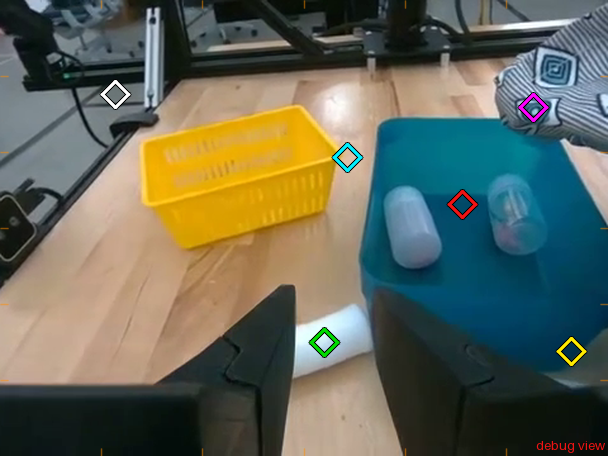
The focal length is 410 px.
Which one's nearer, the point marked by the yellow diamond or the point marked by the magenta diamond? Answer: The point marked by the magenta diamond.
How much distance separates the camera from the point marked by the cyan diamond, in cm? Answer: 42.8 centimeters.
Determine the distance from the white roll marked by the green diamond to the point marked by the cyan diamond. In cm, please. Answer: 24.3 centimeters.
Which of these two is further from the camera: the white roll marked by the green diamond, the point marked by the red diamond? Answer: The point marked by the red diamond.
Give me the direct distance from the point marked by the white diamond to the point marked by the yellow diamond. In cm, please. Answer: 73.3 centimeters.
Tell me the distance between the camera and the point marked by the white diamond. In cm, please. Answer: 70.1 centimeters.
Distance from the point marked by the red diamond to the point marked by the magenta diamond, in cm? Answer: 19.5 centimeters.
